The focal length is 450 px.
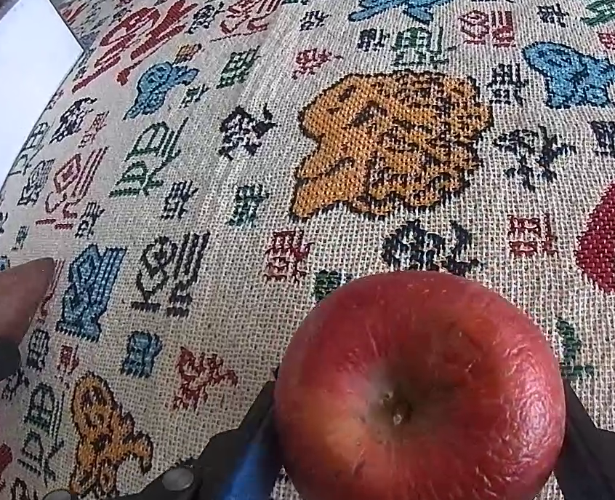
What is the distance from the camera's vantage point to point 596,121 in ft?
0.51

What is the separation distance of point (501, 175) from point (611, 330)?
0.07 meters

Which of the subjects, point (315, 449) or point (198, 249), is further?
point (198, 249)

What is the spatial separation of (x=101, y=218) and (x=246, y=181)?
95mm

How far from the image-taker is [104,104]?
0.993 feet

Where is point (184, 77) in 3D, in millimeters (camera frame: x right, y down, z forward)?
(-86, -112, 276)

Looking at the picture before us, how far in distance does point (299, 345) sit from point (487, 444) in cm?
4.5

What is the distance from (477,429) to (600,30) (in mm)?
230

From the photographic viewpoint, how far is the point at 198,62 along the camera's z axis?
281mm

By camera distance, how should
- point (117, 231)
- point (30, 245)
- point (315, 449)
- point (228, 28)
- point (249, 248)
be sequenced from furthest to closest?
point (228, 28), point (30, 245), point (117, 231), point (249, 248), point (315, 449)

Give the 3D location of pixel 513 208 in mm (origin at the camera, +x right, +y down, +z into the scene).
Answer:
(76, -16, 154)

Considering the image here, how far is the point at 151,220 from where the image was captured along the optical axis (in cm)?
21.7

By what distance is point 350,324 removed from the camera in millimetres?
92

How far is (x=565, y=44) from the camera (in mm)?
188

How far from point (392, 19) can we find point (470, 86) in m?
0.08

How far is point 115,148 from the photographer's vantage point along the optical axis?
0.866 feet

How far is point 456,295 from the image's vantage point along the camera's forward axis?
0.293ft

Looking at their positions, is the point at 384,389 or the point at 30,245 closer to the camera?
the point at 384,389

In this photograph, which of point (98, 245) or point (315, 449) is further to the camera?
point (98, 245)

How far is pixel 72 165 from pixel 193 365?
7.53 inches

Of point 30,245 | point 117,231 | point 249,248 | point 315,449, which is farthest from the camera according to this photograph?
point 30,245

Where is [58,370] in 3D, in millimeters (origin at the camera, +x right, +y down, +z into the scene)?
(-129, 56, 196)

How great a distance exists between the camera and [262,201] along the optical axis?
0.645ft
